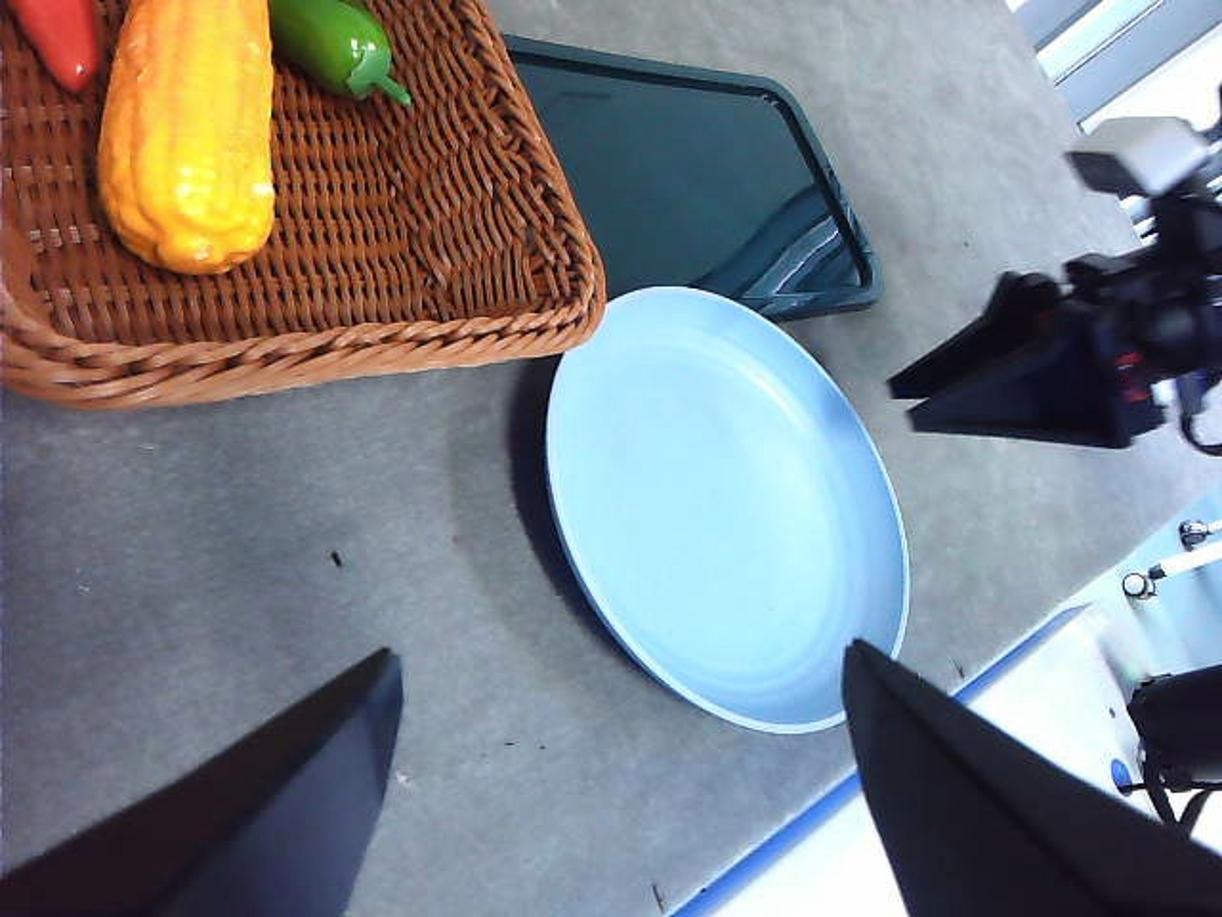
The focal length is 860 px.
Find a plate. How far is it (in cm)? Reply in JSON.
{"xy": [726, 507], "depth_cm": 39.8}
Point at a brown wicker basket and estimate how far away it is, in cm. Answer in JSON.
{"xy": [401, 230], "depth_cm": 34.3}
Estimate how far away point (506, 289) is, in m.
0.32
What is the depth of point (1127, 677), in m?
0.54
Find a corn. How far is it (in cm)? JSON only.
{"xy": [188, 119], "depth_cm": 25.2}
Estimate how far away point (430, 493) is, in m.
0.32
